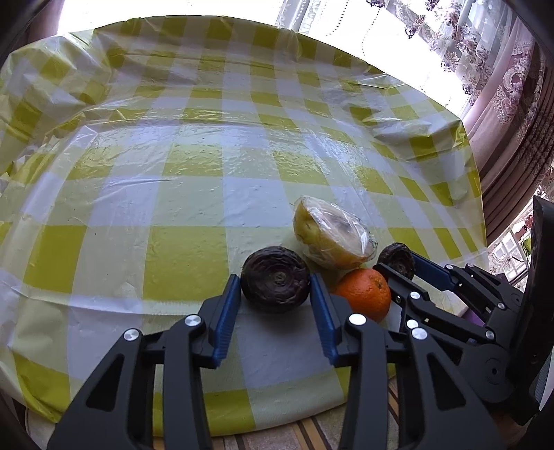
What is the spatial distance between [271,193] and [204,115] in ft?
0.56

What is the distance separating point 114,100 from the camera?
23.5cm

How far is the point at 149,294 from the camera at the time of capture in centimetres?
10.8

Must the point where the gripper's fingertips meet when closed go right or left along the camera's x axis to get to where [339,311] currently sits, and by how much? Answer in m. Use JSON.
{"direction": "right", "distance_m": 0.028}

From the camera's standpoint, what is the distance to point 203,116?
254 mm

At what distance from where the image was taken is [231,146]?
0.723 feet

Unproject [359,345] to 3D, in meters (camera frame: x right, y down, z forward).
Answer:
(0.029, 0.042, 0.063)

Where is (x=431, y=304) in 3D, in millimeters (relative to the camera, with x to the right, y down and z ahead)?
(94, 47, 98)

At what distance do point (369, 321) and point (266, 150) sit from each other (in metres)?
0.21

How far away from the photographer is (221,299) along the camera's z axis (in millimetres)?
93

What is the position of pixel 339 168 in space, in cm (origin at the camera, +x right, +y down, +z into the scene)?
(8.1, -7.7, 25.7)

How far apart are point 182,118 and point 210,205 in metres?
0.16

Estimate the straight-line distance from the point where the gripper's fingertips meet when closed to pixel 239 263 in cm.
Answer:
2.8

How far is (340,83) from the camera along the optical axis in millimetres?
431

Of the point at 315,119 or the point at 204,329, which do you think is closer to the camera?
the point at 204,329

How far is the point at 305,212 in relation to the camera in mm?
138

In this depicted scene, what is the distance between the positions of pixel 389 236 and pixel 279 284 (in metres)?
0.15

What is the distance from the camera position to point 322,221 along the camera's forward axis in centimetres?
13.3

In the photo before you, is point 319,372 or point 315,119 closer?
point 319,372

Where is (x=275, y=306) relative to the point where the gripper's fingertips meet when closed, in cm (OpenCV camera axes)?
(0.0, 0.8, -2.0)

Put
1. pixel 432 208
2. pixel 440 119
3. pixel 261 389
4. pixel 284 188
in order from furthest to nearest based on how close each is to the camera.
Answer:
pixel 440 119
pixel 432 208
pixel 284 188
pixel 261 389

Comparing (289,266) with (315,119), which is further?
(315,119)

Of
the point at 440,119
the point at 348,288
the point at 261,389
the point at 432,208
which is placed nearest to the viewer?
the point at 261,389

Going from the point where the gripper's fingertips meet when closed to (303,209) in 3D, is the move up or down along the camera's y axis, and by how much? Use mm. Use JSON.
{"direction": "up", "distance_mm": 47}

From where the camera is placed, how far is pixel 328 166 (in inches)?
9.90

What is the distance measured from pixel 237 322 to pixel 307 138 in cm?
26.0

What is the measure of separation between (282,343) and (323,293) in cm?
4.7
